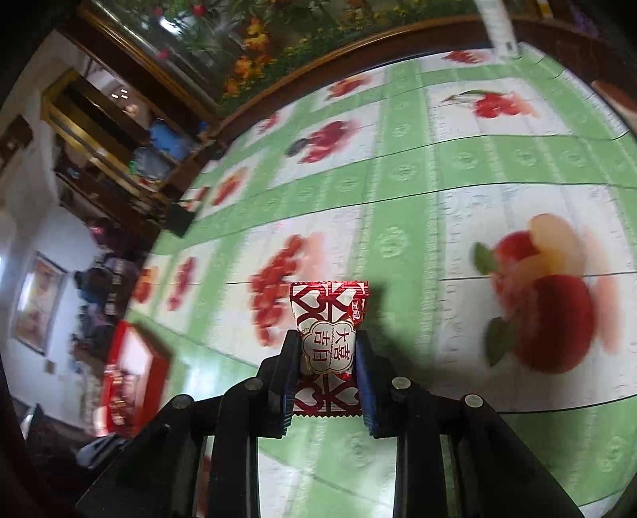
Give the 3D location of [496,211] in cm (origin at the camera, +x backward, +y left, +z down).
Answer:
(-11.9, -10.5, -3.8)

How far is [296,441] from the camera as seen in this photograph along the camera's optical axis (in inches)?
4.83

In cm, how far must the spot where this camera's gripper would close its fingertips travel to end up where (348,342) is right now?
1.9

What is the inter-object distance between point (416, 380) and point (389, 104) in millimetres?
289

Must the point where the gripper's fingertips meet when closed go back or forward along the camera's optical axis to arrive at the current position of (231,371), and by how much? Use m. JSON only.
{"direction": "forward", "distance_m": 0.048}

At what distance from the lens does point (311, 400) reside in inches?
4.09

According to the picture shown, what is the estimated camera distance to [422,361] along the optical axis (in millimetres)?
110

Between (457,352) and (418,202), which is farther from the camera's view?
(418,202)

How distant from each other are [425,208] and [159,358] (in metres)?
0.310

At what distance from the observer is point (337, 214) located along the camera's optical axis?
193mm

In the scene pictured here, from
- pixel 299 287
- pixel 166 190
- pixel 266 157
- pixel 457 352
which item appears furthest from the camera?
pixel 166 190

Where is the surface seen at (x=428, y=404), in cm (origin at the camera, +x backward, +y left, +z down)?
(-6.4, -3.3, 4.1)

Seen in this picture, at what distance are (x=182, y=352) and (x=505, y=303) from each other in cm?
29.4

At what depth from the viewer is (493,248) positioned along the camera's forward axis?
0.368 ft

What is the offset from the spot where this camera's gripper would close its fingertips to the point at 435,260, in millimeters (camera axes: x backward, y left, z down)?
(-1, -63, -45)

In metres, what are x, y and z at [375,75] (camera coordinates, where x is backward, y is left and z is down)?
(-0.307, -0.086, -0.338)

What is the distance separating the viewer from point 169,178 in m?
1.420

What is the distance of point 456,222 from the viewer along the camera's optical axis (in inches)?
5.21

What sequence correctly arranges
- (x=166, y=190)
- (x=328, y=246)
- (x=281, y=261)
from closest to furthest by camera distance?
(x=328, y=246) → (x=281, y=261) → (x=166, y=190)

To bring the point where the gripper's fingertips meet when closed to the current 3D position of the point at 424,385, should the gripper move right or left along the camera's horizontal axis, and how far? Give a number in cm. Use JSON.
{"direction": "right", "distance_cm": 4.8}

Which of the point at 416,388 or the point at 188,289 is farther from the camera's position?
the point at 188,289

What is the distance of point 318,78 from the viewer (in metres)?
0.833

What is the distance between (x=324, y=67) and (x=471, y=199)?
1.066 m

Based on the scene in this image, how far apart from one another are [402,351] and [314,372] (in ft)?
0.153

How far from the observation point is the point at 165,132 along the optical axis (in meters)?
1.170

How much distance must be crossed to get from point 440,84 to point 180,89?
145.2 cm

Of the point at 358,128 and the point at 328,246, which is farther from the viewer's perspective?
the point at 358,128
